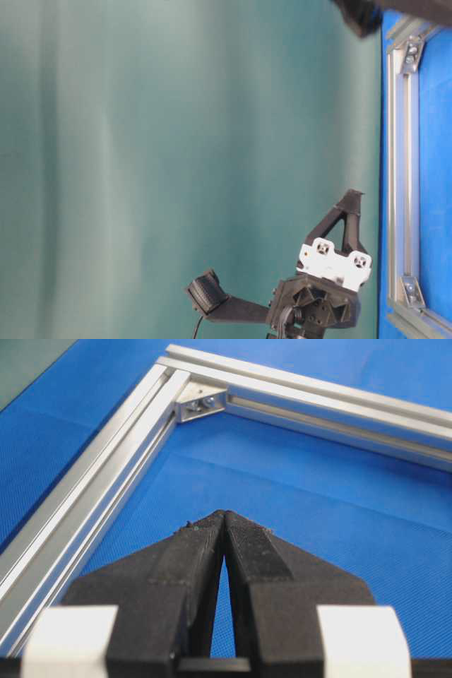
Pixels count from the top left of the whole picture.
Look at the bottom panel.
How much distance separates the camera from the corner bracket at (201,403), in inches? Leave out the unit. 12.8
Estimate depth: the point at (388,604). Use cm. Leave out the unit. 24.8
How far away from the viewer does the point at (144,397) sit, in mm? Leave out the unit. 313
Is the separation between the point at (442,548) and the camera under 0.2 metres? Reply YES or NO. NO
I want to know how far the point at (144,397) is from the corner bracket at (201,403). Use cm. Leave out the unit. 4.1
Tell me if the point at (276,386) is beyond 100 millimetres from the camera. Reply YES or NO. YES
